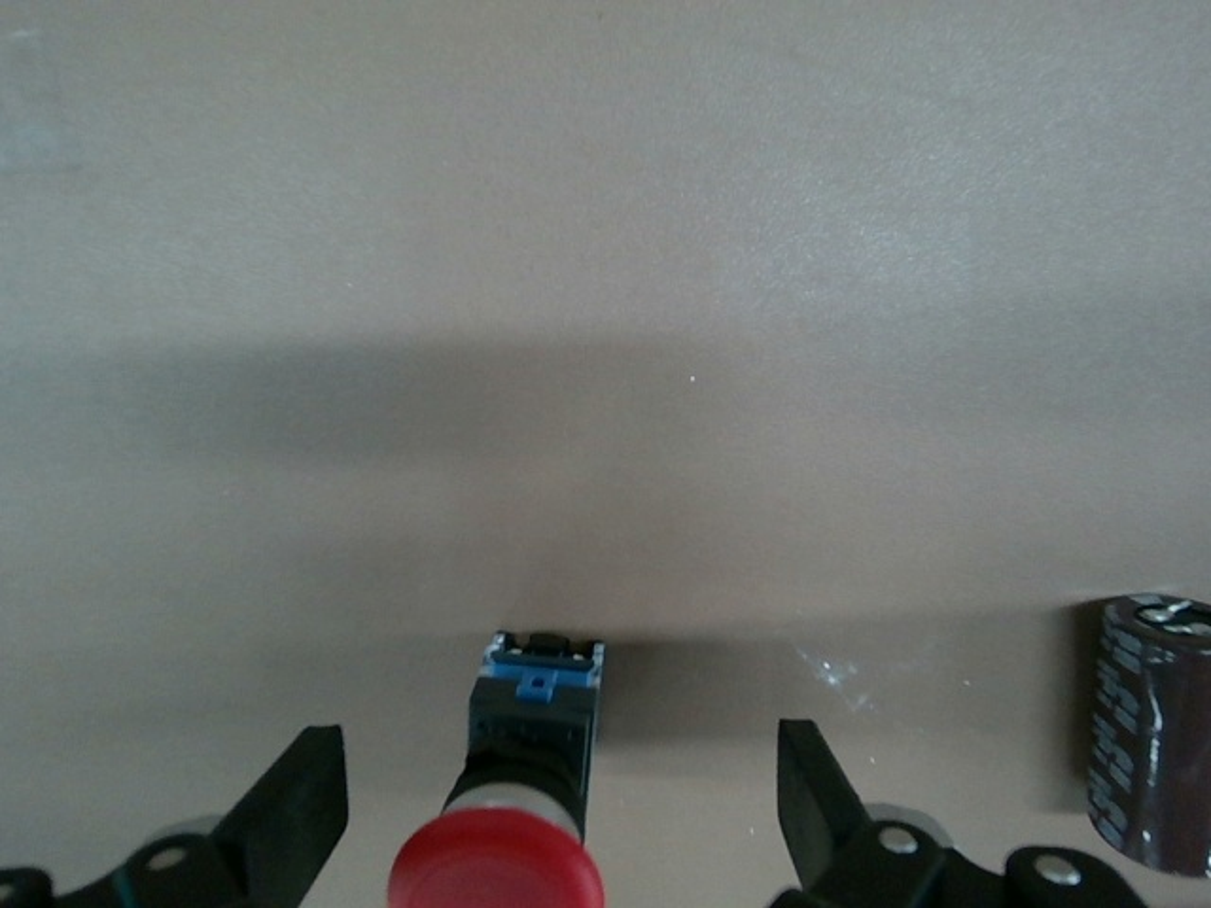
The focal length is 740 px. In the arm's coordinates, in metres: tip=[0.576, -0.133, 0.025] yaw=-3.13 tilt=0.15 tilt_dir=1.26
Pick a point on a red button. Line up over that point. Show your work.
Red button: at (496, 865)
Spot straight below the gripper: (565, 739)
Gap right in the picture ~ -0.007 m
Gap up in the picture ~ 0.004 m
Picture right, in the arm's axes = (cos(yaw), sin(yaw)) = (cos(-3.13), sin(-3.13)) = (-1.000, -0.012)
Picture up, in the arm's axes = (-sin(yaw), cos(yaw)) = (0.012, -1.000)
Move = gap right * picture right + gap up * picture up = -0.007 * (-1.000, -0.012) + 0.004 * (0.012, -1.000) = (0.007, -0.004) m
Goal = tip + move = (0.576, -0.133) + (0.007, -0.004) = (0.583, -0.137) m
Length of the move = sqrt(0.007**2 + (-0.004)**2) = 0.008 m
Lined up already (within 0.02 m)? 0.008 < 0.02, so yes
